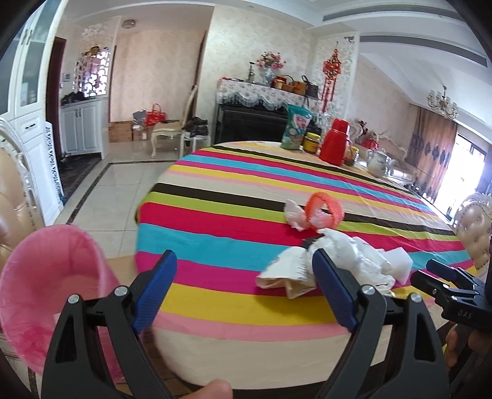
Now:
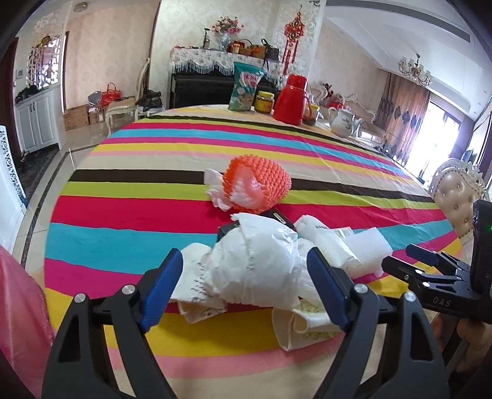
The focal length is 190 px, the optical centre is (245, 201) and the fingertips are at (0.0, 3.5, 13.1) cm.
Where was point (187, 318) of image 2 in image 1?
[289, 293]
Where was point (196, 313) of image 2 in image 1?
[295, 291]
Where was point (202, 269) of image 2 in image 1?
[302, 261]
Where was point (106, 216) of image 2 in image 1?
[204, 225]
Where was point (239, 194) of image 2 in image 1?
[316, 219]
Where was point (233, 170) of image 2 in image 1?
[312, 202]
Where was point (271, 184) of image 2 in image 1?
[336, 214]
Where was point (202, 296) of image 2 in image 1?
[304, 277]
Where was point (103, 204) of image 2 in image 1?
[198, 216]
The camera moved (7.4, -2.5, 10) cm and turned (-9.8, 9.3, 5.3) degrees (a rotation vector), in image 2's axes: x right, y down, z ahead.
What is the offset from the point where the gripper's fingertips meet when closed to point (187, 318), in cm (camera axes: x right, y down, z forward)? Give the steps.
In image 1: (289, 293)
Lens distortion: too large to triangulate
Depth by eye: about 12.9 cm
Right of the camera: about -4.8 cm
Down from the camera: about 9.6 cm
Offset = (right, down, depth) - fingertips = (-4.8, 9.6, 12.9) - (0.0, 3.5, 13.1) = (-4.8, 6.1, -0.2) cm
Would the fingertips close on that exact spot? no
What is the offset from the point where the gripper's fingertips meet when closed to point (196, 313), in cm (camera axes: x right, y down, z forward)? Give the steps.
In image 1: (295, 291)
Lens distortion: too large to triangulate
Depth by eye: about 13.1 cm
Right of the camera: about -4.0 cm
Down from the camera: about 9.1 cm
Offset = (right, down, depth) - fingertips = (-4.0, 9.1, 13.1) - (0.0, 3.5, 13.1) = (-4.0, 5.6, 0.0) cm
Would the fingertips close on that exact spot? no
